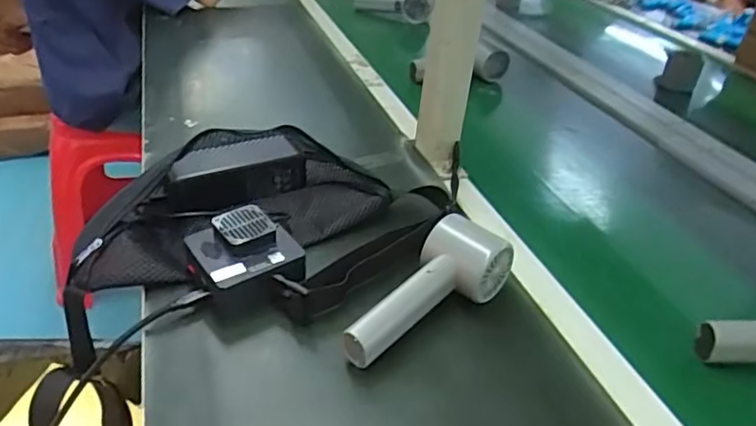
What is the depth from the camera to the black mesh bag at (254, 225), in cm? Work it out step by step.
Edge pixels: (70, 267), (457, 181)
Real size across the line of sight ~ 34.7 cm
Size in pixels = sqrt((457 - 70)**2 + (267 - 181)**2) = 396 px
Focal length ~ 600 px
Distance from the camera = focal length * real size / size in pixels = 600 * 34.7 / 396 = 52.6 cm
